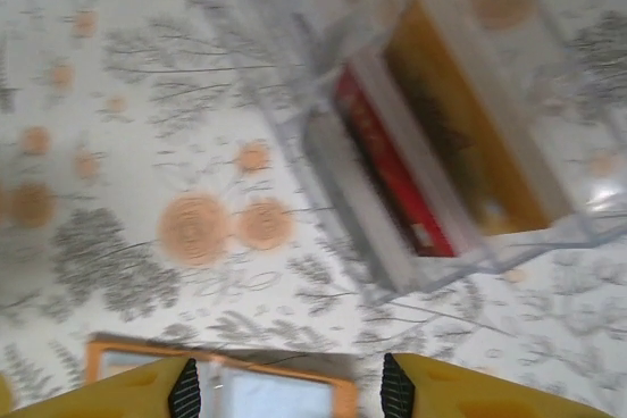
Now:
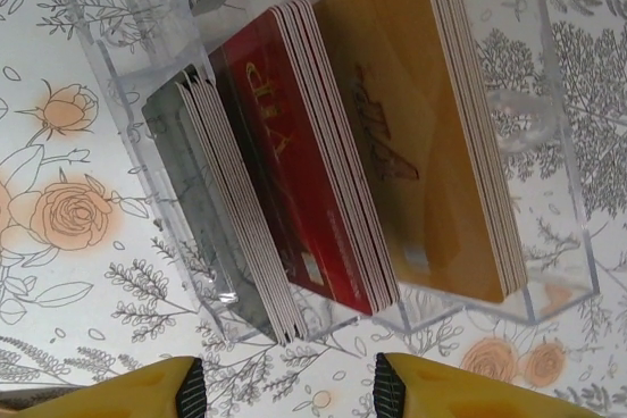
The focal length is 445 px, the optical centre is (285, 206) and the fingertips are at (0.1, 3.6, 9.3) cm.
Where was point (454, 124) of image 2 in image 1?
[474, 101]
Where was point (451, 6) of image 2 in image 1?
[456, 24]
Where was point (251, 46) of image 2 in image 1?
[349, 86]
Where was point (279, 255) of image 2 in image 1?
[399, 231]
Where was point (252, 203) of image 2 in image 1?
[371, 192]
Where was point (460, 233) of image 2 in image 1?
[508, 178]
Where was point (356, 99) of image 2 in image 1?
[419, 100]
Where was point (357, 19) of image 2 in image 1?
[409, 50]
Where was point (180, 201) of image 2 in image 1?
[334, 208]
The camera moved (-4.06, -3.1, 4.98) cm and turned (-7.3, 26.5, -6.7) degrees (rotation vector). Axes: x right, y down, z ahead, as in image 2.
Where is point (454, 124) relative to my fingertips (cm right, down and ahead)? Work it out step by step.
Same point in image 1: (474, 101)
Lens distortion: small
Corrected for the turn = (474, 101) rotated by (7.3, -26.5, 6.7) degrees = (274, 60)
Disparity in x = 274 - 454 = -180 px
Pixels from centre = 274 - 285 = -11 px
Depth = (focal length * move right - pixels from centre * move ahead) / disparity = (445 * (-4.06) - (-11) * 4.98) / (-180) = (-1806.7 - (-54.78)) / (-180) = -1751.92 / (-180) = 9.7 cm
Right of the camera = (x - centre x) * depth / focal length = (454 - 285) * 9.7 / 445 = 3.7 cm
Down from the camera = (y - centre y) * depth / focal length = (124 - 206) * 9.7 / 445 = -1.8 cm
From the fingertips = (right, down, depth) - fingertips = (3.7, -1.8, 9.7) - (0.1, 3.6, 9.3) = (3.6, -5.4, 0.4) cm
Between the fingers? no
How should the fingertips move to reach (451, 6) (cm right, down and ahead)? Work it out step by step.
Same point in image 1: (456, 24)
Lens distortion: small
Corrected for the turn = (456, 24) rotated by (7.3, -26.5, 6.7) degrees = (269, -20)
Disparity in x = 269 - 451 = -182 px
Pixels from centre = 269 - 285 = -16 px
Depth = (focal length * move right - pixels from centre * move ahead) / disparity = (445 * (-4.06) - (-16) * 4.98) / (-182) = (-1806.7 - (-79.68)) / (-182) = -1727.02 / (-182) = 9.5 cm
Right of the camera = (x - centre x) * depth / focal length = (451 - 285) * 9.5 / 445 = 3.5 cm
Down from the camera = (y - centre y) * depth / focal length = (6 - 206) * 9.5 / 445 = -4.3 cm
From the fingertips = (right, down, depth) - fingertips = (3.5, -4.3, 9.5) - (0.1, 3.6, 9.3) = (3.4, -7.9, 0.2) cm
Between the fingers? no
